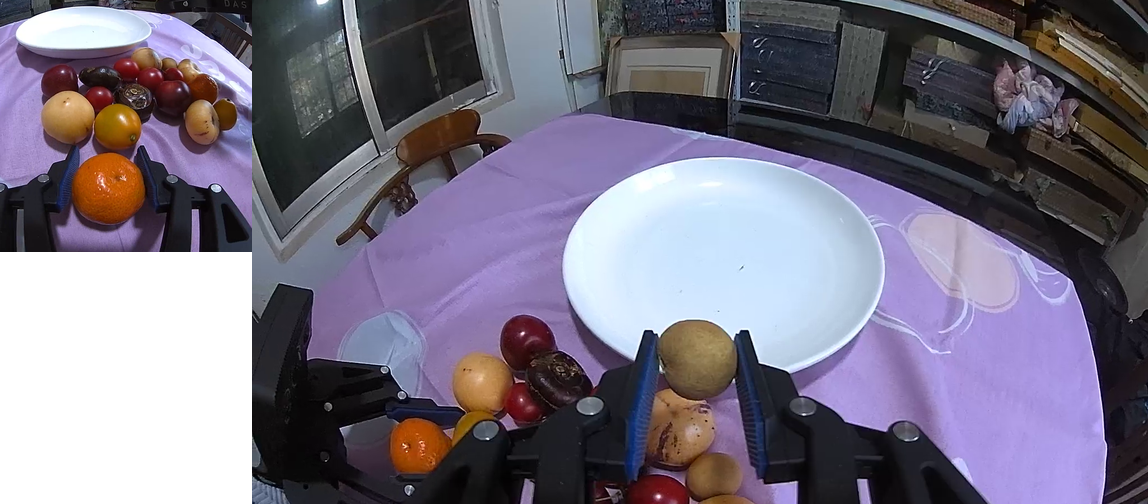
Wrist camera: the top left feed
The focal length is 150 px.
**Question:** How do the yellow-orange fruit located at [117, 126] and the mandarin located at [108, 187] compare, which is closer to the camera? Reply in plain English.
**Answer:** Looks like the mandarin.

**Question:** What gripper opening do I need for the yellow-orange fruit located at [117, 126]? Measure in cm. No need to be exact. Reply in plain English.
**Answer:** Just about 4 cm.

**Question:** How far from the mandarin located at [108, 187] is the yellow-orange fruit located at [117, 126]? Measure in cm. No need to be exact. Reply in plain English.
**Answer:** I'd say 5 cm.

